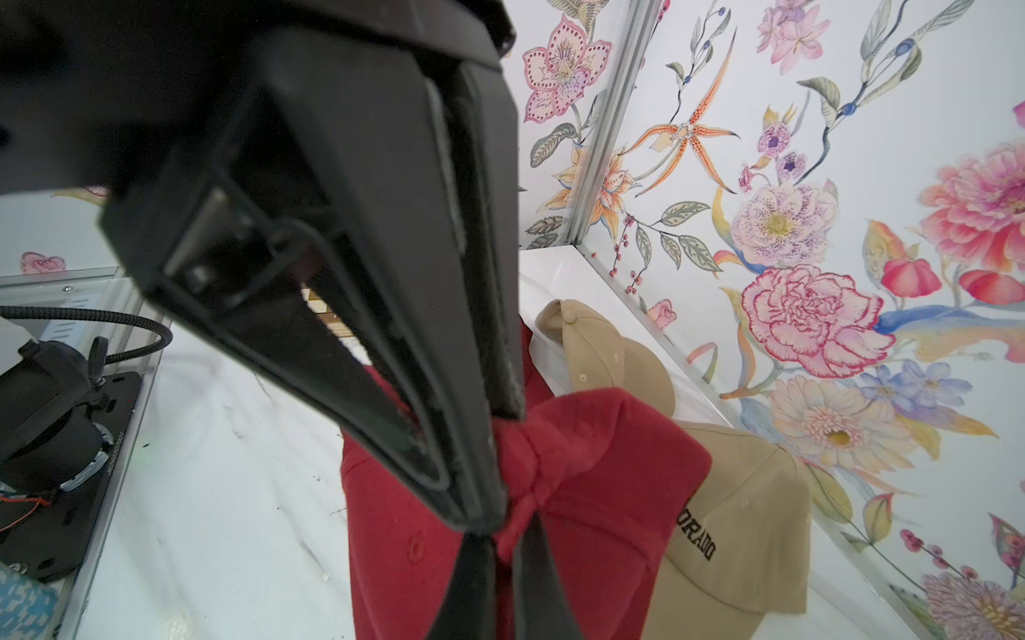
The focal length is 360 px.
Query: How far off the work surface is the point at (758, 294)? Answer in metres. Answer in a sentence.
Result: It's 0.148 metres up.
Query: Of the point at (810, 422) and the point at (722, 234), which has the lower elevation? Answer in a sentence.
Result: The point at (810, 422) is lower.
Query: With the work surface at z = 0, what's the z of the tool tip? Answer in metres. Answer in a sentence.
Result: The drop is 0.300 metres.
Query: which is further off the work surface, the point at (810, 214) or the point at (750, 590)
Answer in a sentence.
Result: The point at (810, 214) is higher.
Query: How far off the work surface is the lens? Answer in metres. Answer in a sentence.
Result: The camera is at 0.398 metres.
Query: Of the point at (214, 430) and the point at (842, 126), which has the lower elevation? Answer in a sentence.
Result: The point at (214, 430) is lower.
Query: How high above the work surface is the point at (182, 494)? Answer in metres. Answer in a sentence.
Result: It's 0.000 metres up.
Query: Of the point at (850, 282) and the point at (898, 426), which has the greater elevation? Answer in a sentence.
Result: It's the point at (850, 282).
